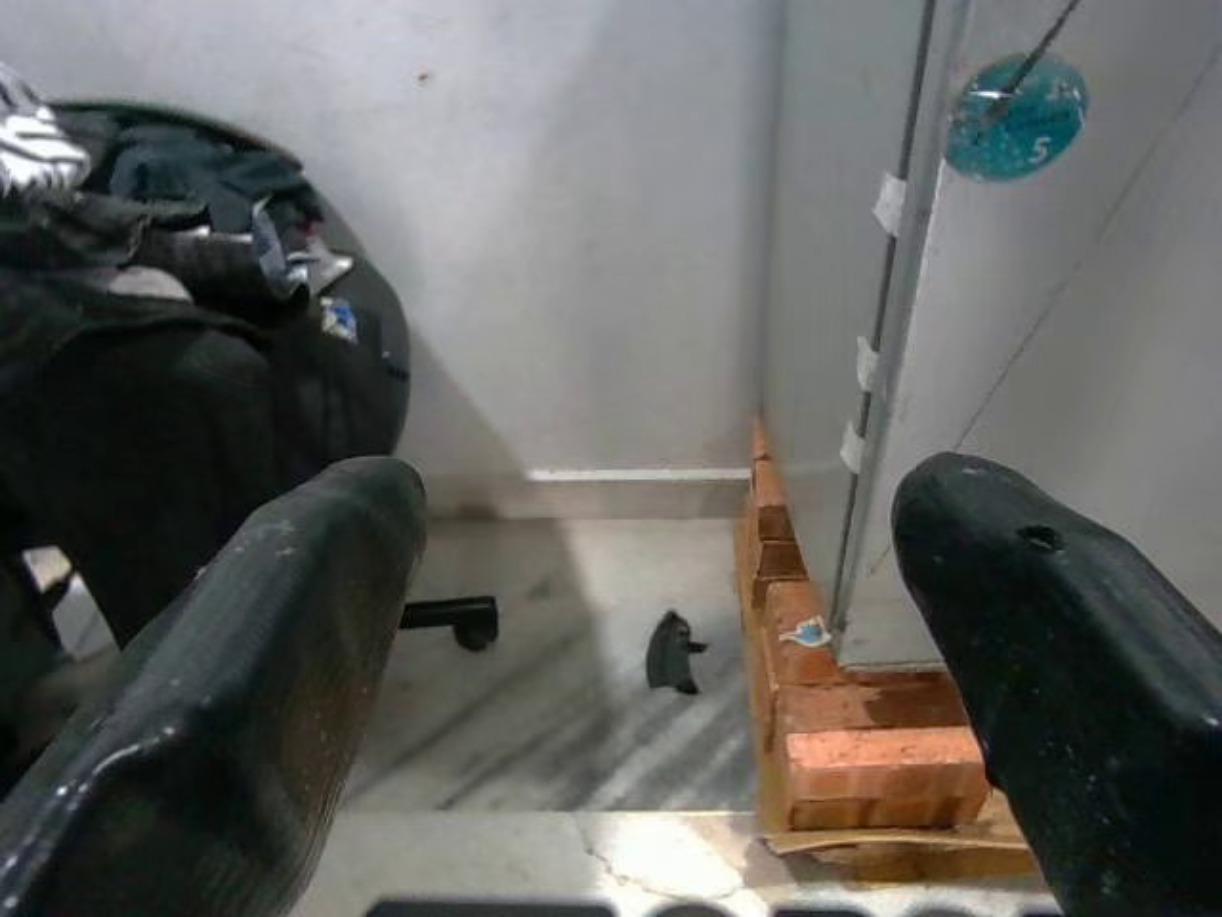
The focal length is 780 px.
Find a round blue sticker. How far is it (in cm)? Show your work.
Pixel: (1012, 128)
Edges: (957, 105), (1078, 132)
Span in pixels = √((1078 - 957)² + (132 - 105)²) = 124 px
Actual span ≈ 7.2 cm
Distance from the camera = focal length × actual span / span in pixels = 780 × 7.2 / 124 = 45.3 cm
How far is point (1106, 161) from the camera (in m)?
0.444
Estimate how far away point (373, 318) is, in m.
0.766
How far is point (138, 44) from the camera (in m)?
0.863
